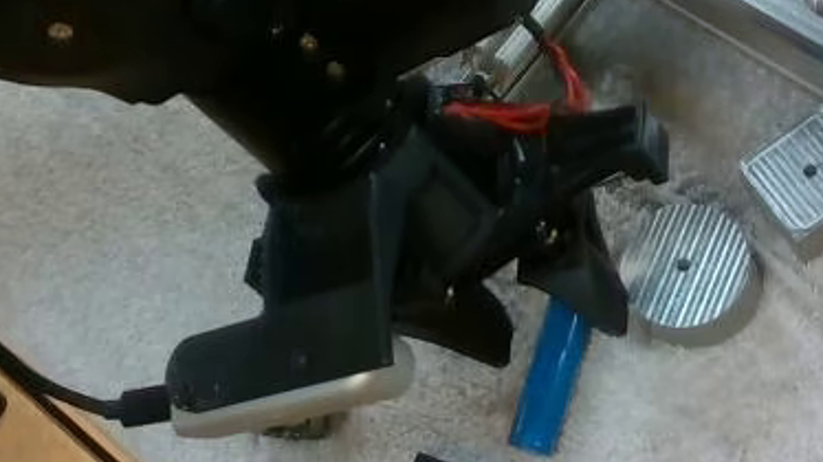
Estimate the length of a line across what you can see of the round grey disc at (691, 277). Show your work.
Actual size: about 5.3 cm
Edge pixels: (673, 207), (709, 343)
Size in pixels = sqrt((709 - 673)^2 + (343 - 207)^2) = 141 px
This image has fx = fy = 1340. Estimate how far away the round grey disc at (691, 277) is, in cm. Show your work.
Depth = focal length * actual size / size in pixels = 1340 * 5.3 / 141 = 50.4 cm
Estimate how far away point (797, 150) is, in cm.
50.1
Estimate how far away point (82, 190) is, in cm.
64.4
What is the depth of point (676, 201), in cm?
54.1
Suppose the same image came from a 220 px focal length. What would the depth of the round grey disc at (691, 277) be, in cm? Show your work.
Depth = focal length * actual size / size in pixels = 220 * 5.3 / 141 = 8.3 cm
